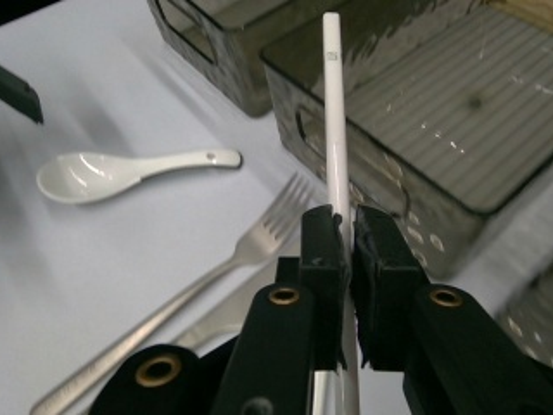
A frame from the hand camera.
Query: How much is the distance from point <19, 99> to point <496, 274>, in cm?
Result: The vector from point <19, 99> to point <496, 274> has a length of 30.2 cm.
Query: What's the distance between point <514, 106> and point <265, 101>, in cm?
Result: The estimated distance from point <265, 101> to point <514, 106> is 18.3 cm.
Query: Quick check: how far is point <232, 140> from point <531, 52>, in cm?
Result: The 3D distance between point <232, 140> and point <531, 52> comes to 24.9 cm.
Query: Tell me the distance from the viewpoint to point <514, 106>. Report lengths in cm.
Result: In camera coordinates, point <514, 106> has a depth of 25.9 cm.
Query: Point <496, 274> or point <19, 99>: which one is farther away from the camera?
Result: Comparing point <496, 274> with point <19, 99>, the object at greater depth is point <19, 99>.
Query: Need depth of point <265, 101> from the camera. Report lengths in cm.
Result: The camera sees point <265, 101> at a depth of 28.4 cm.
Query: Depth of point <232, 140> from the viewer, in cm?
Result: Seen from the camera, point <232, 140> lies at a depth of 28.4 cm.
